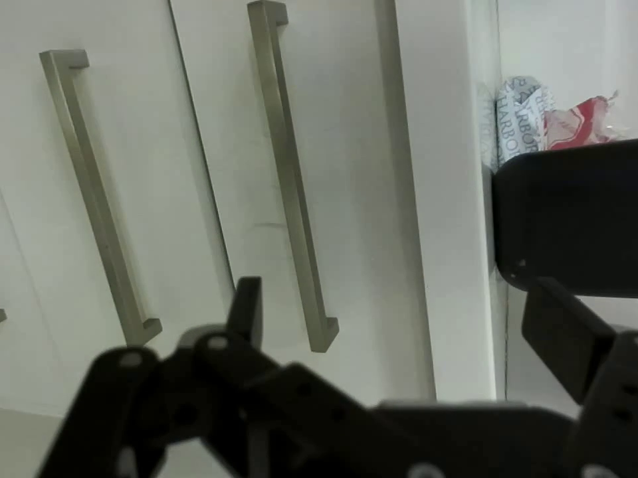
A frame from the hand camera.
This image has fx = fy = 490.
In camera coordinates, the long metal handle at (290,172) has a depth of 32.5 cm.
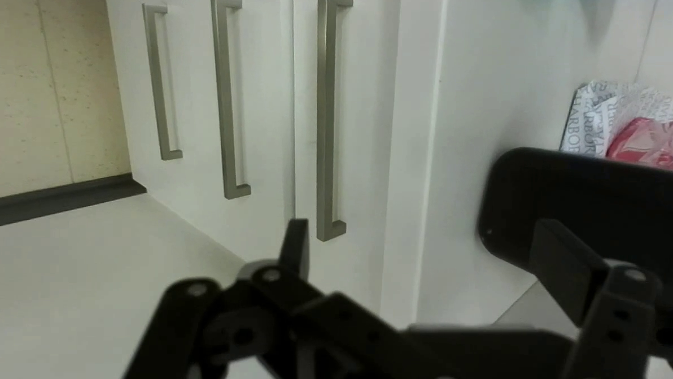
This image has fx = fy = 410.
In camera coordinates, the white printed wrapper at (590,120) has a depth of 49.1 cm.
